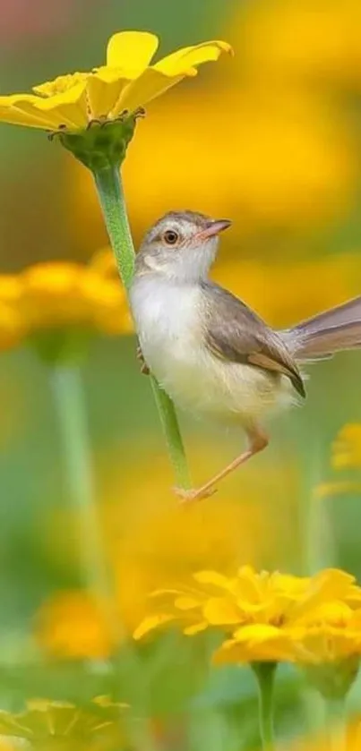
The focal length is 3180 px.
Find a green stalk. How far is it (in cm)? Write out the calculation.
Pixel: (124, 269)
Edges: (103, 167), (186, 487)
Apparent size = sqrt((186 - 103)^2 + (487 - 167)^2) = 331 px
Real size ≈ 9.3 cm
Depth = focal length * real size / apparent size = 3180 * 9.3 / 331 = 89.3 cm
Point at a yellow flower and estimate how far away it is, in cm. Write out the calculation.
Pixel: (73, 298)
Edges: (23, 287), (127, 311)
Apparent size = sqrt((127 - 23)^2 + (311 - 287)^2) = 107 px
Real size ≈ 3.7 cm
Depth = focal length * real size / apparent size = 3180 * 3.7 / 107 = 110.0 cm
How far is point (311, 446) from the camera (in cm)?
113.9
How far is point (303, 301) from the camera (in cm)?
140.3
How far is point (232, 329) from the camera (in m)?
0.977
